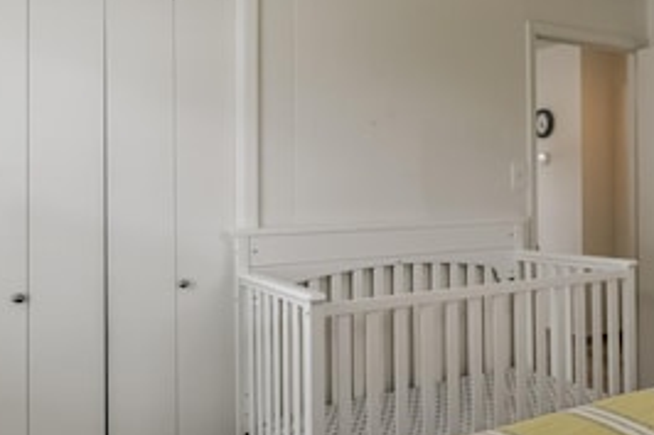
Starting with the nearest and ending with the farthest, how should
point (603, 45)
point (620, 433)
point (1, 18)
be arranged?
point (620, 433)
point (1, 18)
point (603, 45)

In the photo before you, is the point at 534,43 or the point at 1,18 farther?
the point at 534,43

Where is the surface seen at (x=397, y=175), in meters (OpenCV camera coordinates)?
(0.33, -0.19, 3.01)

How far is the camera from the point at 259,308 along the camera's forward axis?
2.50m

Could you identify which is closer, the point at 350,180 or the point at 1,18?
the point at 1,18

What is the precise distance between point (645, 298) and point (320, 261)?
1962mm

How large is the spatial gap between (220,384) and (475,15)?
1.96 meters

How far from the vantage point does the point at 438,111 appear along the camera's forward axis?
10.2 feet

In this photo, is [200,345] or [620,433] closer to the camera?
[620,433]

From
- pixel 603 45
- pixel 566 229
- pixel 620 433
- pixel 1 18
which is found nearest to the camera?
pixel 620 433

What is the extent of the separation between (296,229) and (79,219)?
29.0 inches

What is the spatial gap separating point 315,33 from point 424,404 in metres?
1.54

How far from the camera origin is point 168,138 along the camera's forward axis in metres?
2.64

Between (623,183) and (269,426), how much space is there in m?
3.65

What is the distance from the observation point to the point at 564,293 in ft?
8.21

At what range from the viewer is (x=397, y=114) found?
3003mm

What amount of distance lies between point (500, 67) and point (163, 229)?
1704mm

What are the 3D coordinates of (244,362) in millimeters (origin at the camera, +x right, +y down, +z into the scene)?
(-272, 529, 2661)

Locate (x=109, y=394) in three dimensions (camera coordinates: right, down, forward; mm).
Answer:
(-711, 605, 2604)

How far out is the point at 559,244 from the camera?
5022mm

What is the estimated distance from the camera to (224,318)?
274 centimetres

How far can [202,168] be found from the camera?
2702 millimetres

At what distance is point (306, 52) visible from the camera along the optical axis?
2.82 metres
